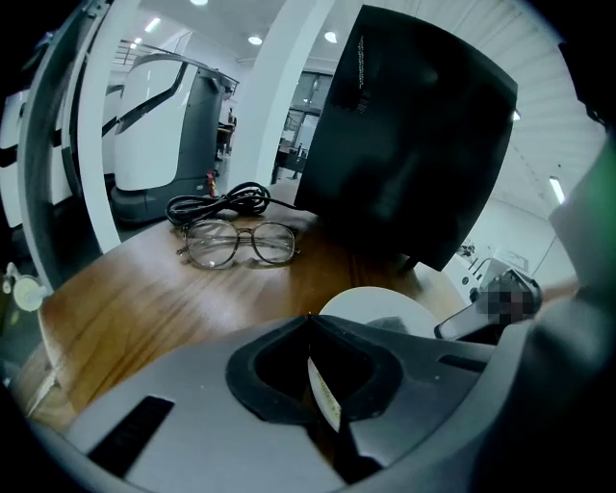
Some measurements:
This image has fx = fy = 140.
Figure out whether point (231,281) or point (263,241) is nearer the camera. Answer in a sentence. In the comparison between point (263,241) and point (231,281), the closer to the camera is point (231,281).
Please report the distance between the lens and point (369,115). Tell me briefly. The estimated depth of point (369,115) from the camera is 206mm.
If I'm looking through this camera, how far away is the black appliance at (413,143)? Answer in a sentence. From the look of it, the black appliance at (413,143) is 202mm from the camera.
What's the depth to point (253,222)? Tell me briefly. Point (253,222) lies at roughly 292mm from the camera.
